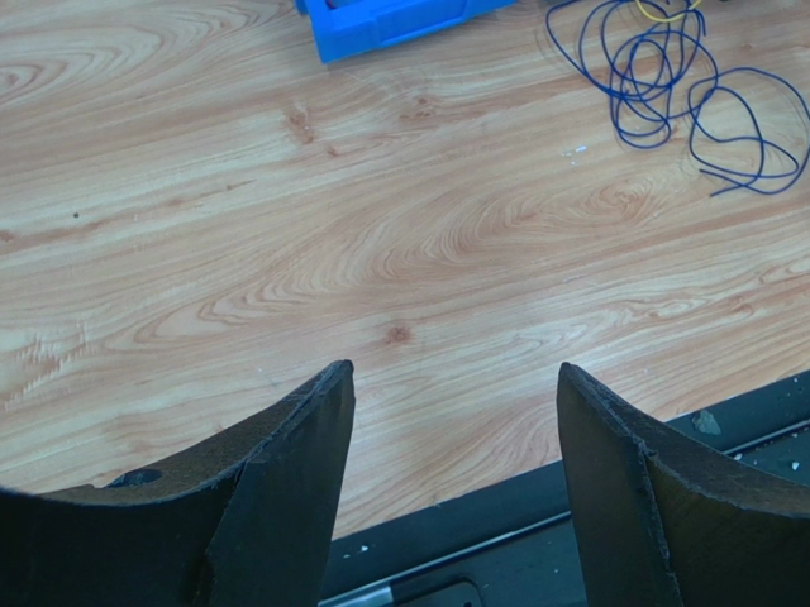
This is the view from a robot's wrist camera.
How far left or right should I steer the arm to line up with the blue bin seen at column 362, row 25?
A: 66 mm right B: 66 mm left
-> B: 66 mm left
